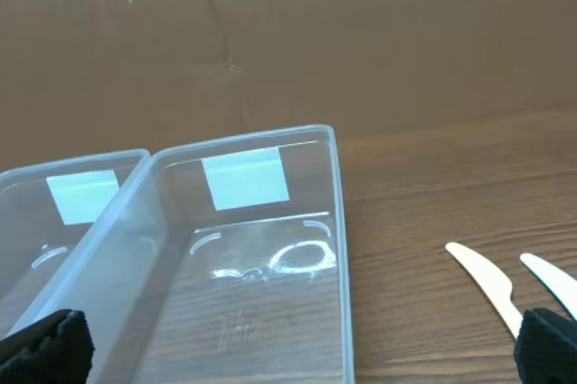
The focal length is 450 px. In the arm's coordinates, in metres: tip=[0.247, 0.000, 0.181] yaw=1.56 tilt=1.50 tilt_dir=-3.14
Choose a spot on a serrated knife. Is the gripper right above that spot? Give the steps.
Serrated knife: pixel (572, 294)
Where the gripper would land: below the picture
Gap right in the picture ≈ 0.166 m
Gap up in the picture ≈ 0.177 m
Picture right, in the arm's axes = (cos(yaw), sin(yaw)) = (cos(1.56), sin(1.56)) = (0.011, 1.000)
Picture up, in the arm's axes = (-sin(yaw), cos(yaw)) = (-1.000, 0.011)
Move = gap right × picture right + gap up × picture up = 0.166 × (0.011, 1.000) + 0.177 × (-1.000, 0.011) = (-0.175, 0.168) m
Goal = tip + move = (0.247, 0.000) + (-0.175, 0.168) = (0.072, 0.168) m
Distance to move = √((-0.175)² + 0.168²) = 0.243 m
Lined up (within 0.02 m)? 0.243 ≥ 0.02, so no
